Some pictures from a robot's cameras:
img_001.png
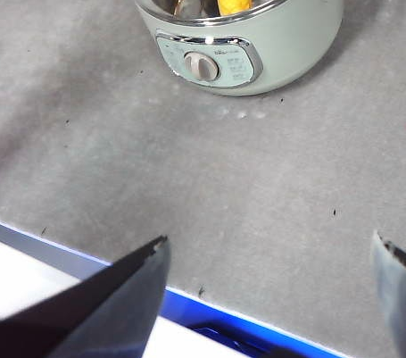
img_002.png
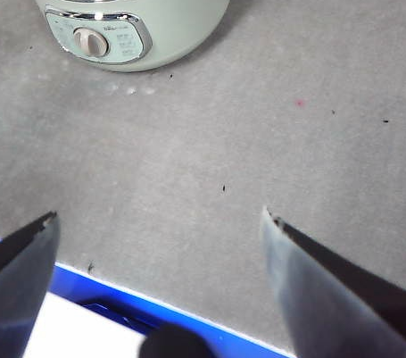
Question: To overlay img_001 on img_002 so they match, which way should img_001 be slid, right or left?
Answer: Left.

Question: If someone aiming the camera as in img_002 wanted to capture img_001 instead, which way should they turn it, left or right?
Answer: Left.

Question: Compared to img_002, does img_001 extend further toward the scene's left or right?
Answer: Left.

